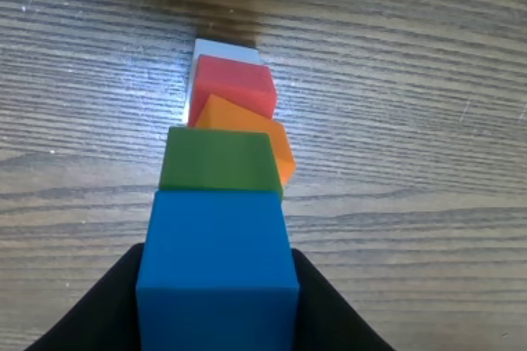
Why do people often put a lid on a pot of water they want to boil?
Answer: The lid traps heat, so the water boils faster.
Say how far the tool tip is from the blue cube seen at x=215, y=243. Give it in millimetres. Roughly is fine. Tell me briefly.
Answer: approx 23 millimetres
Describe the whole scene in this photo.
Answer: Seen from above, several coloured blocks are lined up or stacked over a brownish-grey wood-grain surface. A blue block is nearest the camera, with green, orange, red and pale blue-white ones beyond it. Dark gripper parts show on either side of the blue block.
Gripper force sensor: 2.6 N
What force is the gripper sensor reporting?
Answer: 2.6 N
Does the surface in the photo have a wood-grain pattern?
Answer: Yes, it does.
